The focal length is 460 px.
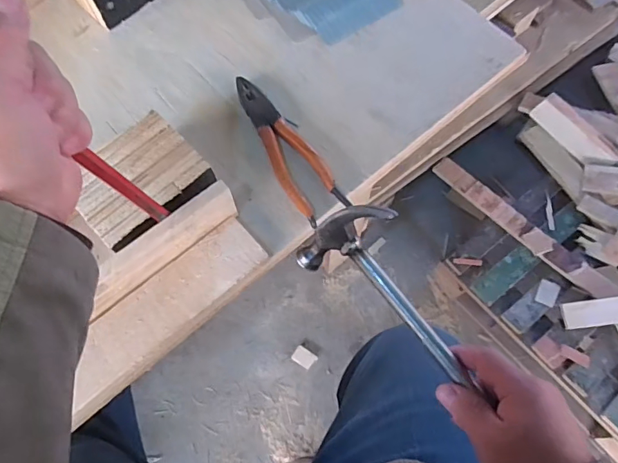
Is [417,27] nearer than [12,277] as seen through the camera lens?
No

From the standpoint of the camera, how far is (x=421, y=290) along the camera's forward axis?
1.09m

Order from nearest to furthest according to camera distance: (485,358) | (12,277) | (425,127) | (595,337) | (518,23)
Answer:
(12,277)
(485,358)
(425,127)
(595,337)
(518,23)

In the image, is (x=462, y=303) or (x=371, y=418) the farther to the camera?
(x=462, y=303)

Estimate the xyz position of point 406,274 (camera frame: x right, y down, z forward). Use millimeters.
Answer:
(229, 103, 1103)

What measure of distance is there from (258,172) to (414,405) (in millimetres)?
315

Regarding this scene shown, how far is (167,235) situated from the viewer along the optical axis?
0.41 meters

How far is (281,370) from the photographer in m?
1.02

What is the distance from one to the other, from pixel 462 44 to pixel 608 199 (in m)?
0.66

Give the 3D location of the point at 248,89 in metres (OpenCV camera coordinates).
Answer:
(-0.069, -0.161, 0.523)

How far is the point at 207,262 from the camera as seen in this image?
44.3 cm

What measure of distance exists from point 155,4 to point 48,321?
492 mm

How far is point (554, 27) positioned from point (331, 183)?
0.97 metres

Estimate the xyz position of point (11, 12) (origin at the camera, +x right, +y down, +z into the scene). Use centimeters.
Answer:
(-15.3, -11.3, 23.2)

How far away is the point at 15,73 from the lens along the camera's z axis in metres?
0.23

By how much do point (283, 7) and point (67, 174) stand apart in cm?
40.8

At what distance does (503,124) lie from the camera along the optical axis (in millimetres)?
1200

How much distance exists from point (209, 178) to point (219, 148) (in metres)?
0.09

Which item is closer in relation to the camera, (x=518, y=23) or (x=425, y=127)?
(x=425, y=127)

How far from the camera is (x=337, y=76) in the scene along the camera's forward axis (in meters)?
0.54

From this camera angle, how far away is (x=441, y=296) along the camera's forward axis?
1081mm

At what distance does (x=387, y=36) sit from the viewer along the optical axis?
1.809 ft

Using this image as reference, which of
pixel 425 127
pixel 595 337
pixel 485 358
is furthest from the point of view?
pixel 595 337
